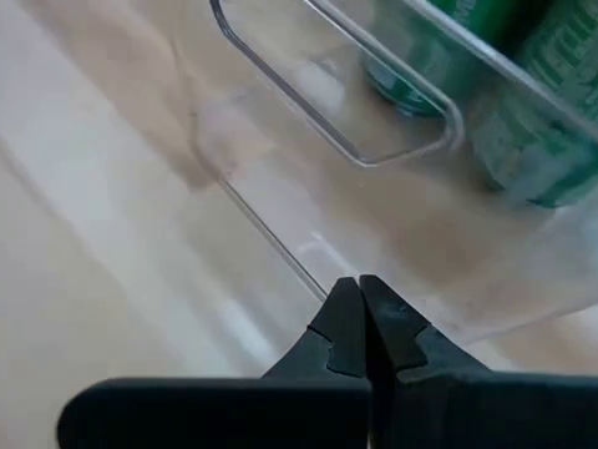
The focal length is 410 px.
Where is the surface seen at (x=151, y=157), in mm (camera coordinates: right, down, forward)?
(-61, -28, 170)

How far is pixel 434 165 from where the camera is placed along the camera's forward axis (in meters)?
0.198

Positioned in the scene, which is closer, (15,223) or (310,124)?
(15,223)

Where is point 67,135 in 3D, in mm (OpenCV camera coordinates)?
(-95, -37, 168)

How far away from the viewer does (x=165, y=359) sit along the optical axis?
0.424 feet

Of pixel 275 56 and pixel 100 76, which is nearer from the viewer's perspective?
pixel 100 76

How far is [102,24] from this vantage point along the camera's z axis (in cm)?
20.8

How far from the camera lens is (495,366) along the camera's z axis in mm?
147

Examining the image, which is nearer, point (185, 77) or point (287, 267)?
point (287, 267)

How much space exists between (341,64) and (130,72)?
0.111 meters

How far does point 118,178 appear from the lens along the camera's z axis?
16.1 cm

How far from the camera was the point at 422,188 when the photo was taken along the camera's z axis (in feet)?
0.618

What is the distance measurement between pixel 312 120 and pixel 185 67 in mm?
68

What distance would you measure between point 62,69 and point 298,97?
4.31 inches

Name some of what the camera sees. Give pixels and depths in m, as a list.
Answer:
- green bin (319, 112): 0.203 m

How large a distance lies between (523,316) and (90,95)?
209 millimetres

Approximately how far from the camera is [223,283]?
146 mm

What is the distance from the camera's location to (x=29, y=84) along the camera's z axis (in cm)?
17.9
